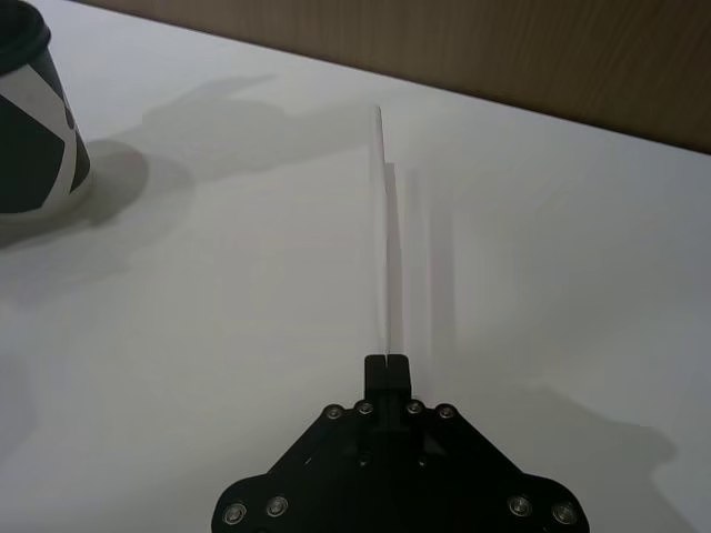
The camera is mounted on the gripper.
Seen from the camera, the straw @ (383, 233) lies at a depth of 0.253 m.
Seen from the camera, of the spot at (231, 353) and the spot at (193, 24) the further one is the spot at (193, 24).
The spot at (670, 508) appears at a camera distance of 0.173 m.
From the viewpoint of this photo, the spot at (420, 371) is 0.207 m away.
From the lens, the spot at (488, 19) is about 0.317 m away.
